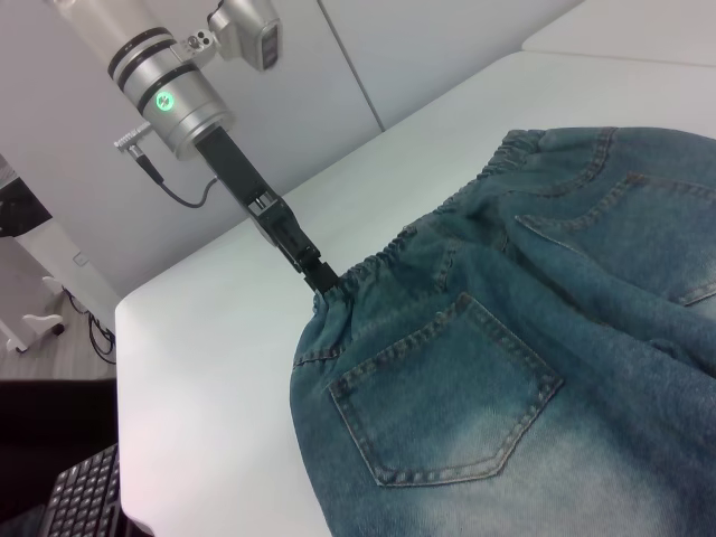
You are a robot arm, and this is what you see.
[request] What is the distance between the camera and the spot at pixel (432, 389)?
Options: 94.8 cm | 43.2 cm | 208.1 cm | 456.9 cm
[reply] 43.2 cm
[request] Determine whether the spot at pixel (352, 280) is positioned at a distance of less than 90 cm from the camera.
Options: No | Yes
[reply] Yes
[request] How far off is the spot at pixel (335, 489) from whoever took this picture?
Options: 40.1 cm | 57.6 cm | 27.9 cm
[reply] 40.1 cm
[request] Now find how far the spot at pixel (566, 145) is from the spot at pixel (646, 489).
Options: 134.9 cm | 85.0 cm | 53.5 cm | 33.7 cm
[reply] 33.7 cm
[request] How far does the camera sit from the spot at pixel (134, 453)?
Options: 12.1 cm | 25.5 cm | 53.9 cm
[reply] 53.9 cm
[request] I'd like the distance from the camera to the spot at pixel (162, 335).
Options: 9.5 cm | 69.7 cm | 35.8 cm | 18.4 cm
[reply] 69.7 cm
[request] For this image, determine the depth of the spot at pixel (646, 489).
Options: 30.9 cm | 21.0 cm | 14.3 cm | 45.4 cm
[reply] 30.9 cm
